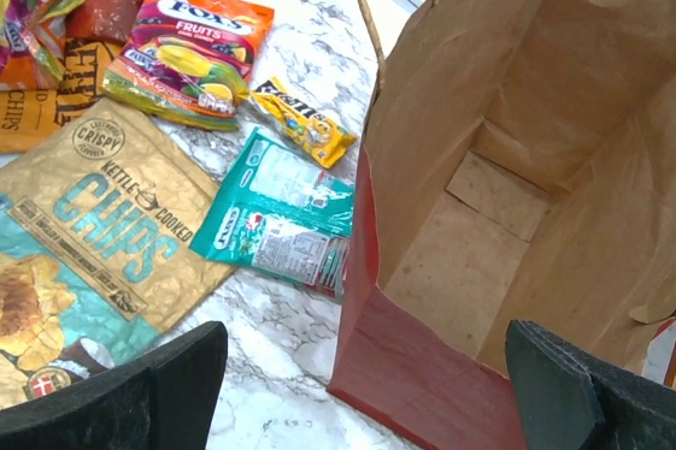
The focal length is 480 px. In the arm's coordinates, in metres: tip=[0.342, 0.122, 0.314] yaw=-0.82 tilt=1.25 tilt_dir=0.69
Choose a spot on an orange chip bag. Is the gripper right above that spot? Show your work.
Orange chip bag: at (183, 66)
Spot straight below the gripper: (315, 410)
Error right in the image ≈ -0.147 m
Error up in the image ≈ 0.325 m
Image right, in the arm's axes = (cos(yaw), sin(yaw)) = (cos(-0.82), sin(-0.82)) = (0.682, -0.731)
Image up, in the arm's axes = (-sin(yaw), cos(yaw)) = (0.731, 0.682)
Move = error right × image right + error up × image up = -0.147 × (0.682, -0.731) + 0.325 × (0.731, 0.682) = (0.137, 0.329) m
New position = tip + move = (0.342, 0.122) + (0.137, 0.329) = (0.479, 0.451) m
Distance to move = √(0.137² + 0.329²) = 0.356 m
Lined up (within 0.02 m)? 0.356 ≥ 0.02, so no
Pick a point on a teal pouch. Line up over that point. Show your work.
Teal pouch: at (280, 219)
Spot straight below the gripper: (315, 410)
Error right in the image ≈ -0.041 m
Error up in the image ≈ 0.167 m
Image right, in the arm's axes = (cos(yaw), sin(yaw)) = (cos(-0.82), sin(-0.82)) = (0.682, -0.731)
Image up, in the arm's axes = (-sin(yaw), cos(yaw)) = (0.731, 0.682)
Move = error right × image right + error up × image up = -0.041 × (0.682, -0.731) + 0.167 × (0.731, 0.682) = (0.094, 0.144) m
New position = tip + move = (0.342, 0.122) + (0.094, 0.144) = (0.436, 0.266) m
Distance to move = √(0.094² + 0.144²) = 0.172 m
Lined up to begin with (within 0.02 m)? 0.172 ≥ 0.02, so no
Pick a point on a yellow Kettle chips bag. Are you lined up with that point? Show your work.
Yellow Kettle chips bag: at (105, 205)
Spot straight below the gripper: (315, 410)
Error right in the image ≈ -0.202 m
Error up in the image ≈ 0.179 m
Image right, in the arm's axes = (cos(yaw), sin(yaw)) = (cos(-0.82), sin(-0.82)) = (0.682, -0.731)
Image up, in the arm's axes = (-sin(yaw), cos(yaw)) = (0.731, 0.682)
Move = error right × image right + error up × image up = -0.202 × (0.682, -0.731) + 0.179 × (0.731, 0.682) = (-0.007, 0.270) m
New position = tip + move = (0.342, 0.122) + (-0.007, 0.270) = (0.335, 0.392) m
Distance to move = √((-0.007)² + 0.270²) = 0.270 m
Lined up (within 0.02 m)? 0.270 ≥ 0.02, so no
